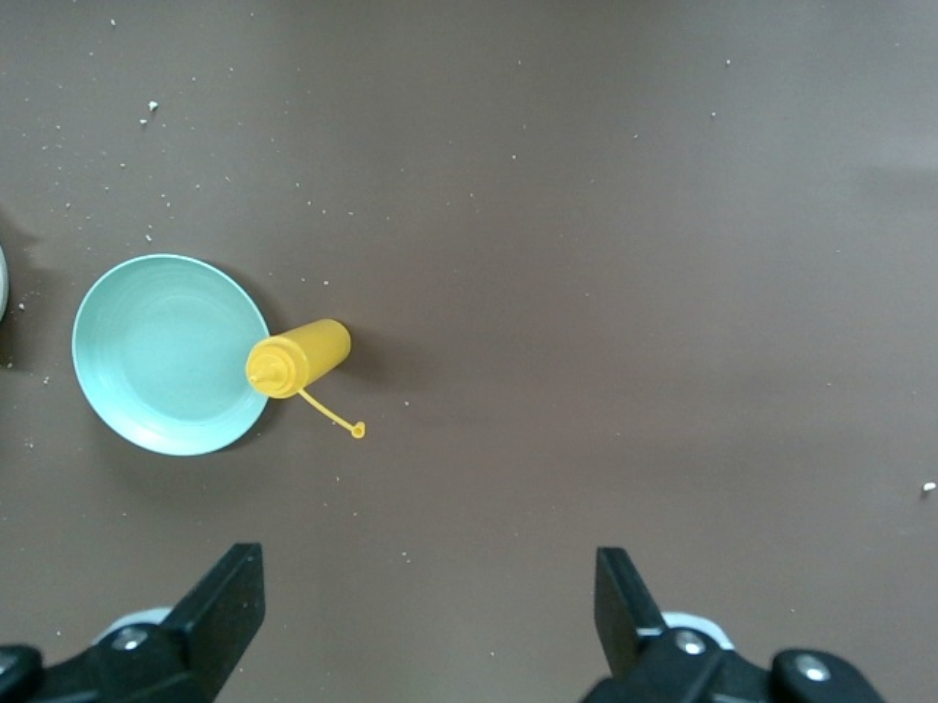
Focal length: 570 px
[request] In the wrist cam, what up/down offset separates the end effector's pointing axis from the yellow squeeze bottle at column 285, row 362? Measure in centimeters. Just the number. Positive means up.
[reply] +2.5
[request] Robot, how far forward along the gripper's pointing direction is the yellow squeeze bottle at column 285, row 362 from your fingertips? Measure in centimeters. Just the number.
[reply] 25.4
[request] Need the left-right offset of the yellow squeeze bottle at column 285, row 362 wrt the fingertips. Measure in centimeters. Just the number. Use signs: + is right.
[reply] -12.3
